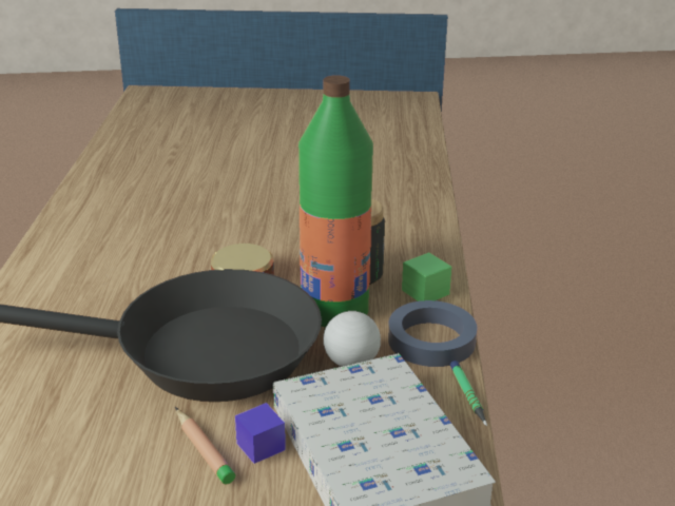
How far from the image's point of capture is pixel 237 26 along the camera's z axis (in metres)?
1.857

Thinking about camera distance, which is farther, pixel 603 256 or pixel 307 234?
pixel 603 256

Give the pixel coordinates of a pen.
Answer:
(467,390)

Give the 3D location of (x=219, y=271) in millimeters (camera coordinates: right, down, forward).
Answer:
(-152, 24, 1193)

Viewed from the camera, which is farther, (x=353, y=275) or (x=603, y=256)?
(x=603, y=256)

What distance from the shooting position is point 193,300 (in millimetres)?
1184

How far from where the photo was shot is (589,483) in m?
1.831

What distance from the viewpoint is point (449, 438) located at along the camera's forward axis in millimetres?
933

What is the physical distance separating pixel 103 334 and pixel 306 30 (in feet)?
3.174

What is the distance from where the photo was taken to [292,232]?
4.521ft

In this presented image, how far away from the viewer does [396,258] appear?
1312 millimetres

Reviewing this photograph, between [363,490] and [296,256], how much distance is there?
0.505 meters

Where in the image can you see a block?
[259,432]

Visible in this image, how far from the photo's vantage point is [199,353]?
1105 millimetres

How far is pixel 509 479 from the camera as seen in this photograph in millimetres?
1839

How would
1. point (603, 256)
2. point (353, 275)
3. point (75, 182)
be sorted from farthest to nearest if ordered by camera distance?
point (603, 256), point (75, 182), point (353, 275)

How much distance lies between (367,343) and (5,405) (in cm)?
41.0

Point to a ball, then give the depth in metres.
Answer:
(351, 338), 1.049 metres

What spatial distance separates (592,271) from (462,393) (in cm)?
159.8

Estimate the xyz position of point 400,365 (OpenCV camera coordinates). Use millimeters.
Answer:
(71, 127, 1038)
